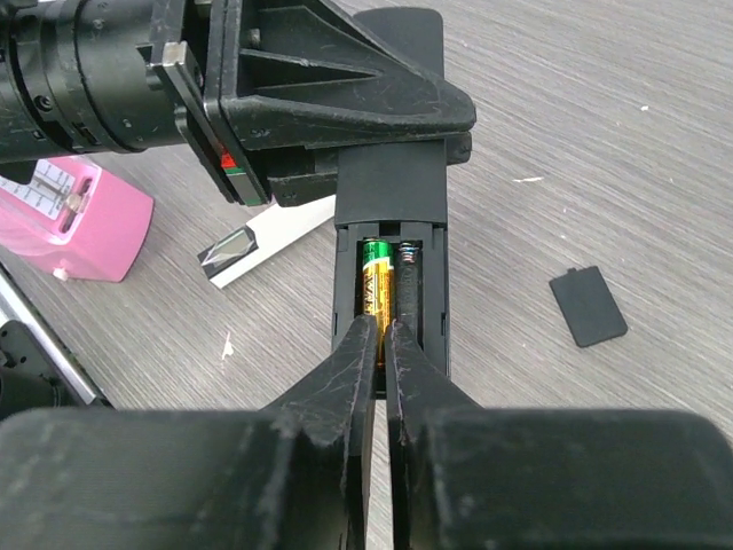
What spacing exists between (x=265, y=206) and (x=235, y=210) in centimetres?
3.1

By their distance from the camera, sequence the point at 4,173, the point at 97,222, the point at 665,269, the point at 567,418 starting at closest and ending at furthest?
the point at 567,418
the point at 4,173
the point at 665,269
the point at 97,222

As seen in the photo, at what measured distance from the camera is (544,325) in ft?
1.199

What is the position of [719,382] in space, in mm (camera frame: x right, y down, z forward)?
(240, 73, 321)

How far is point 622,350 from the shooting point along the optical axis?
345 millimetres

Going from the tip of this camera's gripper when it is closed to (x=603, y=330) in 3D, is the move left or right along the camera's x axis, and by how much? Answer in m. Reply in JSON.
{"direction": "right", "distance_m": 0.168}

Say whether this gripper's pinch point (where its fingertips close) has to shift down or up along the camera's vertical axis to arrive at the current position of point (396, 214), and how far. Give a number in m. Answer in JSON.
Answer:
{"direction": "up", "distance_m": 0.037}

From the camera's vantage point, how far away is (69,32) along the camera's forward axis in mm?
176

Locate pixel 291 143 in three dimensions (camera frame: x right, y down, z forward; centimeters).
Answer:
(-2.5, -4.4, 16.8)

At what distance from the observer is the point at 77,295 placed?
0.485 metres

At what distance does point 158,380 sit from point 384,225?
33.6 centimetres

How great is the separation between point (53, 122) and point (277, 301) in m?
0.254

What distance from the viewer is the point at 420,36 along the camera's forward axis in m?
0.188

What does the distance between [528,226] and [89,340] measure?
1.318 feet

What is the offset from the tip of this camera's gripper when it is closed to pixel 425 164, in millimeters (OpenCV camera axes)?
(16, -55, 19)

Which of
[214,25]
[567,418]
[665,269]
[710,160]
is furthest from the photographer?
[710,160]

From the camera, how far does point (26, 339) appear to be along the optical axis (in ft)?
1.518

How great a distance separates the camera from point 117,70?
0.177 m

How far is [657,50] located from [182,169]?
476 millimetres

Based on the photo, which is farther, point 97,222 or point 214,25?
point 97,222

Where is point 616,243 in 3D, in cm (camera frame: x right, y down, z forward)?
(19.6, -2.5, 37.8)

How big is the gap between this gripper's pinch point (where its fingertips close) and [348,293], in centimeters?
1.5

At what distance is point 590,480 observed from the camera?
31 millimetres

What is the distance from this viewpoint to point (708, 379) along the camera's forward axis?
1.062 feet

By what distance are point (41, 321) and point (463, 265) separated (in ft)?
1.320

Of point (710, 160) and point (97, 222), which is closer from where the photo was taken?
point (710, 160)

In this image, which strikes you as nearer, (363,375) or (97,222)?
(363,375)
